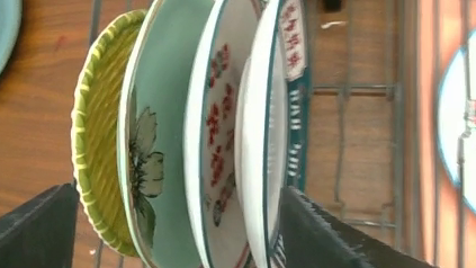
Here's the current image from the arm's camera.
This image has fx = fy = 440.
<question>How distant is the yellow textured plate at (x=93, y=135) from the gripper fingertips?</question>
<answer>126 millimetres</answer>
